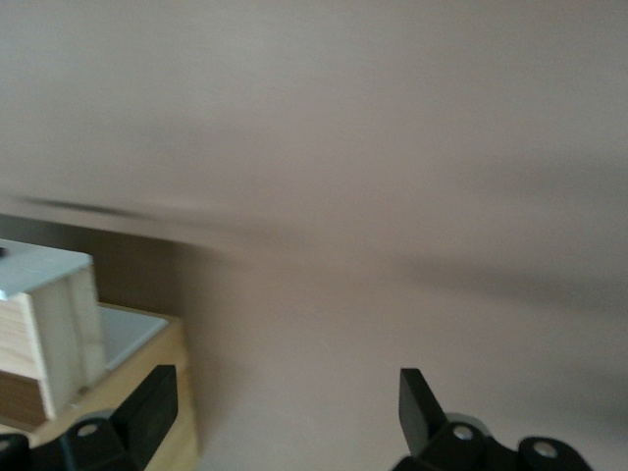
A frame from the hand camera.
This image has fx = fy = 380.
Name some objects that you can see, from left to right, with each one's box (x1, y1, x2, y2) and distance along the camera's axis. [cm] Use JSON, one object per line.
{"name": "small wooden box", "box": [0, 239, 106, 426], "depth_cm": 33.4}
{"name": "light wooden cabinet", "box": [0, 240, 198, 471], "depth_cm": 35.0}

